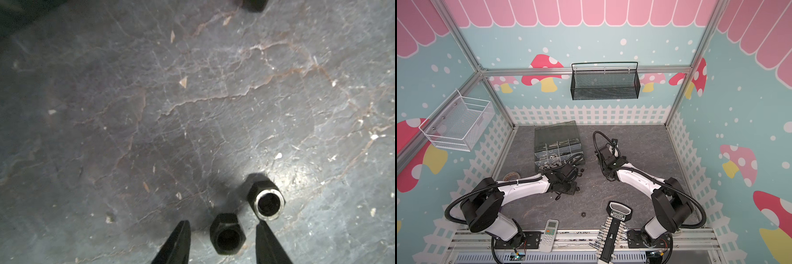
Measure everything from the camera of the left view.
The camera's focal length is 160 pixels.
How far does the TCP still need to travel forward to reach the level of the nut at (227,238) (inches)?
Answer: 0.2
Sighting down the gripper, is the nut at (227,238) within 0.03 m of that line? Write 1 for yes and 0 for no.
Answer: 1
